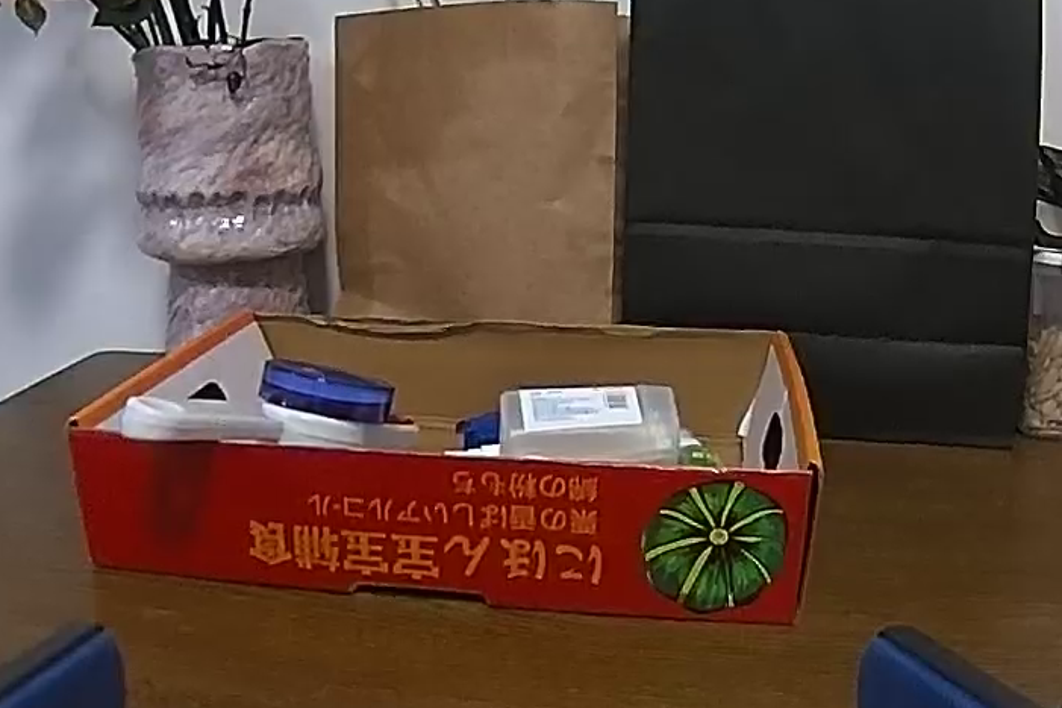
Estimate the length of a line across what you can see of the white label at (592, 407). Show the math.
Physical size ≈ 5.6 cm
Edge pixels: (520, 411), (639, 405)
Size in pixels = sqrt((639 - 520)^2 + (411 - 405)^2) = 119 px
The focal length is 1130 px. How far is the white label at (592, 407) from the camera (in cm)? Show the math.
Depth = focal length * physical size / size in pixels = 1130 * 5.6 / 119 = 53.2 cm
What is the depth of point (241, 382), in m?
0.649
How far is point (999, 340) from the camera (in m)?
0.635
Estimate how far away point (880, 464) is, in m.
0.627
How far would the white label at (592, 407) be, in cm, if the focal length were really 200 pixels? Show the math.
Depth = focal length * physical size / size in pixels = 200 * 5.6 / 119 = 9.4 cm
